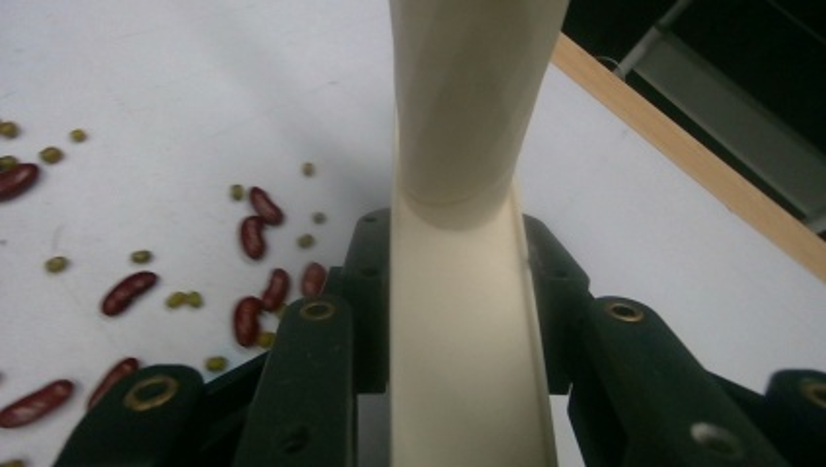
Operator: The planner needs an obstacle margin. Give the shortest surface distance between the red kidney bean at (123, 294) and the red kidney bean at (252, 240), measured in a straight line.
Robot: about 2.7 centimeters
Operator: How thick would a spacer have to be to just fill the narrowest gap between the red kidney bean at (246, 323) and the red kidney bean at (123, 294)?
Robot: about 2.4 centimeters
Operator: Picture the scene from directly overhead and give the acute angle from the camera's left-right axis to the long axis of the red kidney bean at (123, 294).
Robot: about 61°
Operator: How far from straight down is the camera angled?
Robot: about 38°
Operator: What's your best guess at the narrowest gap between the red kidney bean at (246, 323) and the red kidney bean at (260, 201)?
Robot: about 2.9 centimeters
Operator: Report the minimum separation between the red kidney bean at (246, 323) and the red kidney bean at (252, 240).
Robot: about 1.5 centimeters
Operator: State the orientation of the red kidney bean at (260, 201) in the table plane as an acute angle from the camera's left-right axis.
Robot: about 42°
